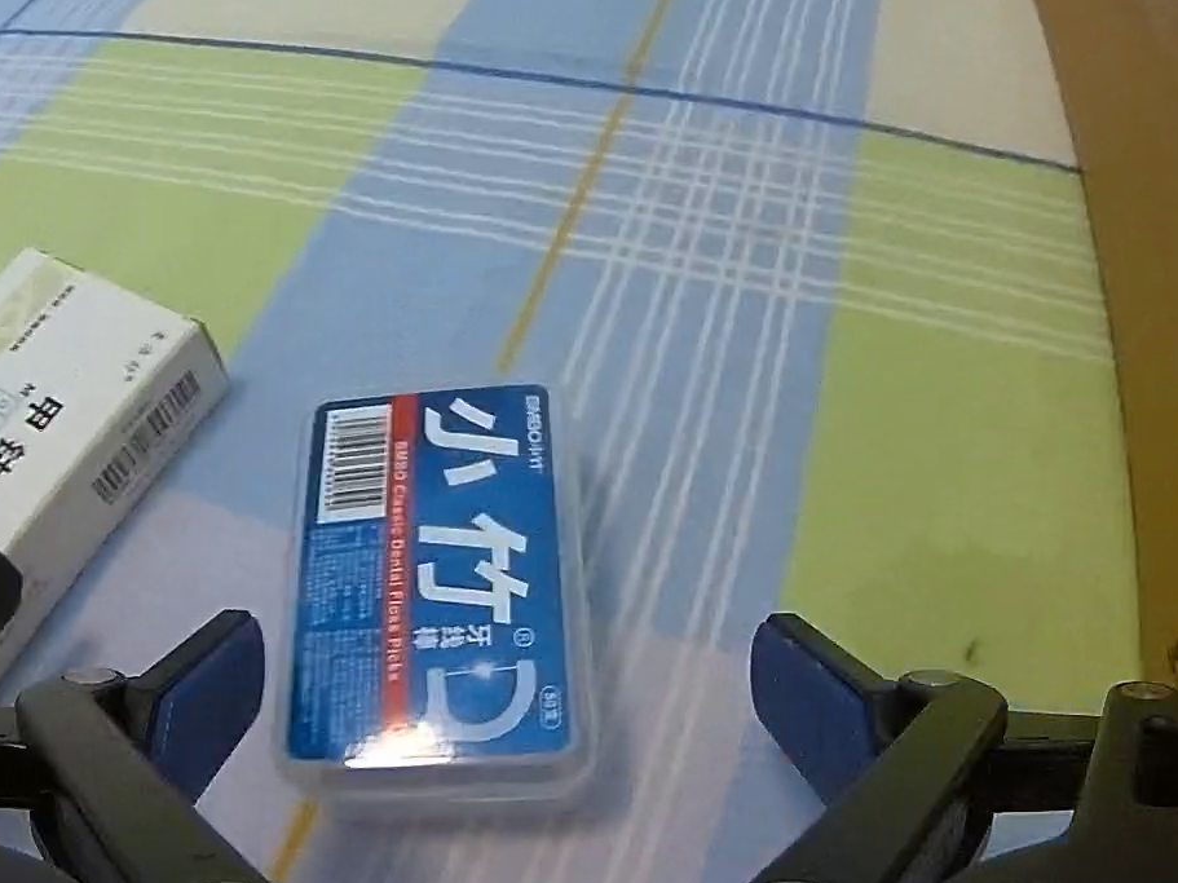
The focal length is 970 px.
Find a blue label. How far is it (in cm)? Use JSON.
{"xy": [428, 648], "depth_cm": 16.1}
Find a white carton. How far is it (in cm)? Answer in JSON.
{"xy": [61, 392], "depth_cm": 21.3}
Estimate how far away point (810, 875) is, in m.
0.061
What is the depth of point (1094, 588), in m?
0.185
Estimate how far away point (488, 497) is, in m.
0.179
